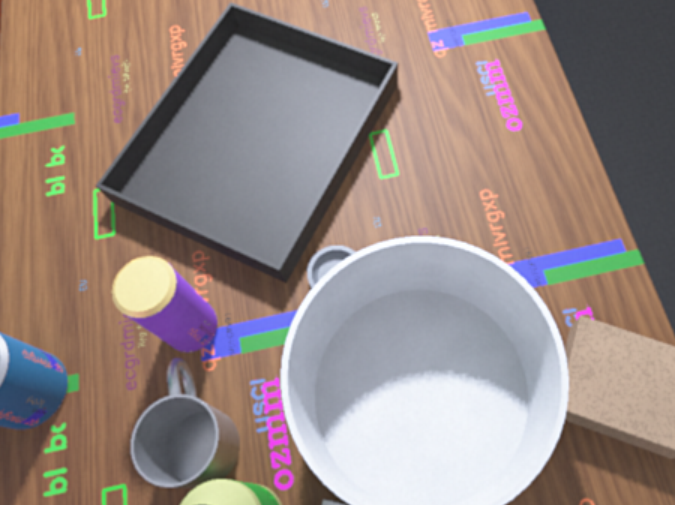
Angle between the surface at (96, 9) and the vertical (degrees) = 90
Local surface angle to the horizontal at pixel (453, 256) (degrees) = 87
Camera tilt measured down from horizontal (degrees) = 68
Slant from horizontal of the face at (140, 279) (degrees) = 0
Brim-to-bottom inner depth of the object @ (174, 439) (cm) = 7.8
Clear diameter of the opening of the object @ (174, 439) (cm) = 6.8
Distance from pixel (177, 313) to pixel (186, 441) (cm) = 13.8
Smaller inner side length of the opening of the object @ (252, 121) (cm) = 21.6
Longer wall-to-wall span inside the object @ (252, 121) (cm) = 26.8
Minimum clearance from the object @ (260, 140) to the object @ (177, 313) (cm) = 5.4
